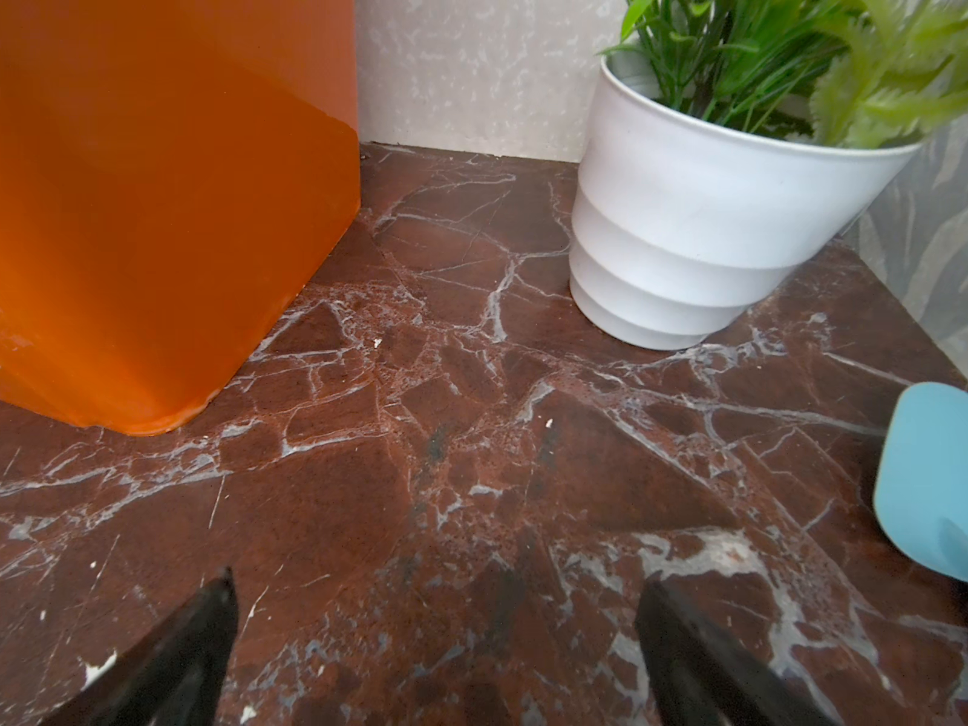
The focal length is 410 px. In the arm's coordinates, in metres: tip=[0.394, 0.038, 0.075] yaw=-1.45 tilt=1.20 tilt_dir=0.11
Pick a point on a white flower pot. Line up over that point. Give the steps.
White flower pot: at (706, 207)
Going straight down, the gripper lands at: (419, 655)
Gap right in the image ≈ 0.110 m
Gap up in the image ≈ 0.127 m
Image right, in the arm's axes = (cos(yaw), sin(yaw)) = (cos(-1.45), sin(-1.45)) = (0.121, -0.993)
Image up, in the arm's axes = (-sin(yaw), cos(yaw)) = (0.993, 0.121)
Move = gap right × image right + gap up × image up = 0.110 × (0.121, -0.993) + 0.127 × (0.993, 0.121) = (0.139, -0.094) m
Goal = tip + move = (0.394, 0.038) + (0.139, -0.094) = (0.533, -0.056) m
Length of the move = √(0.139² + (-0.094)²) = 0.168 m
Lined up before the move (within 0.02 m)? 0.168 ≥ 0.02, so no
